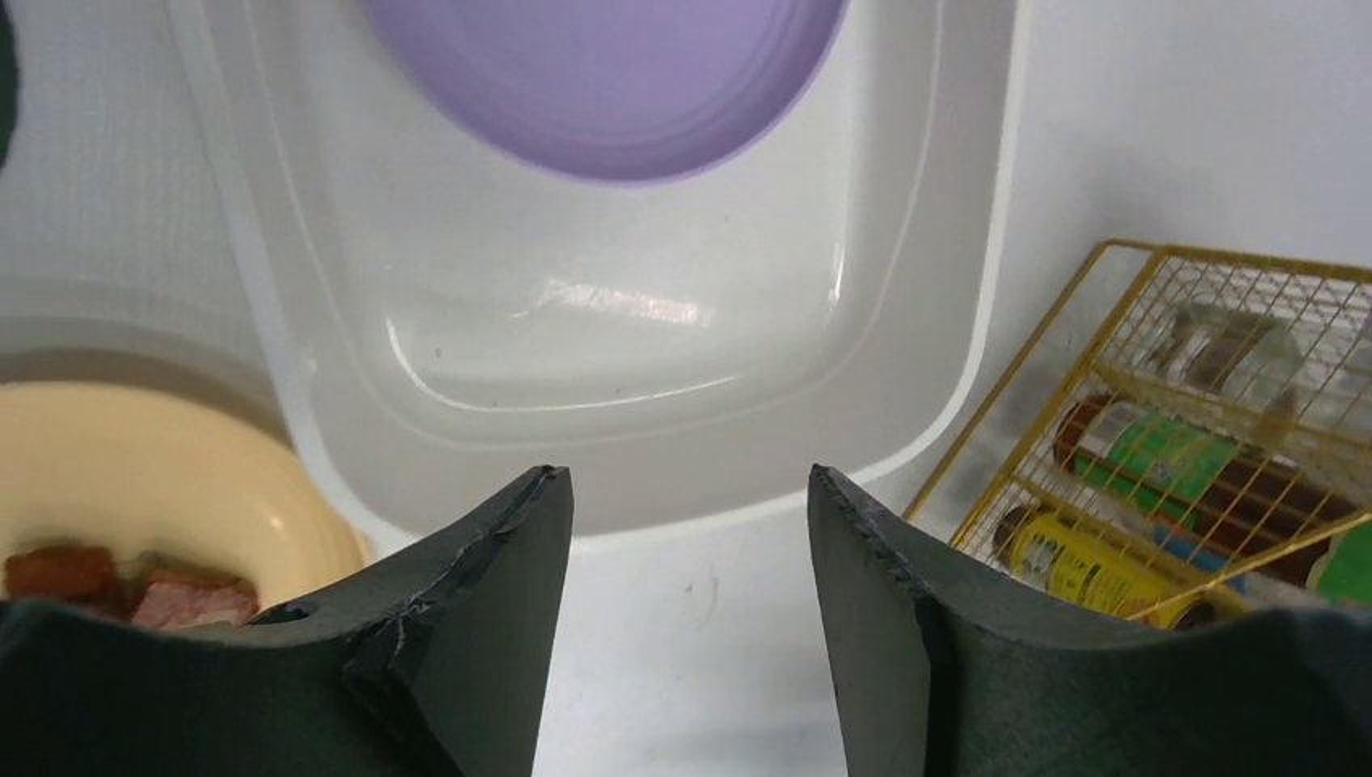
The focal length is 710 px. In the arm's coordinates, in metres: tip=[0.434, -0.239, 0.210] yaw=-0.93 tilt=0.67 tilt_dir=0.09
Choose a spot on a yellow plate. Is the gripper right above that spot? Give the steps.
Yellow plate: pixel (135, 470)
Spot straight below the gripper: (534, 314)
Gap right in the picture ≈ -0.162 m
Gap up in the picture ≈ -0.051 m
Picture right, in the arm's axes = (cos(yaw), sin(yaw)) = (cos(-0.93), sin(-0.93)) = (0.598, -0.802)
Picture up, in the arm's axes = (-sin(yaw), cos(yaw)) = (0.802, 0.598)
Move = gap right · picture right + gap up · picture up = -0.162 · (0.598, -0.802) + (-0.051) · (0.802, 0.598) = (-0.138, 0.099) m
New position = tip + move = (0.434, -0.239) + (-0.138, 0.099) = (0.296, -0.140) m
Distance to move = √((-0.138)² + 0.099²) = 0.170 m
Lined up (within 0.02 m)? 0.170 ≥ 0.02, so no
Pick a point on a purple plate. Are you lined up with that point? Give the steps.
Purple plate: pixel (622, 89)
Spot straight below the gripper: (534, 314)
Gap right in the picture ≈ 0.042 m
Gap up in the picture ≈ 0.093 m
Picture right, in the arm's axes = (cos(yaw), sin(yaw)) = (cos(-0.93), sin(-0.93)) = (0.598, -0.802)
Picture up, in the arm's axes = (-sin(yaw), cos(yaw)) = (0.802, 0.598)
Move = gap right · picture right + gap up · picture up = 0.042 · (0.598, -0.802) + 0.093 · (0.802, 0.598) = (0.100, 0.022) m
New position = tip + move = (0.434, -0.239) + (0.100, 0.022) = (0.534, -0.217) m
Distance to move = √(0.100² + 0.022²) = 0.102 m
Lined up (within 0.02 m)? 0.102 ≥ 0.02, so no
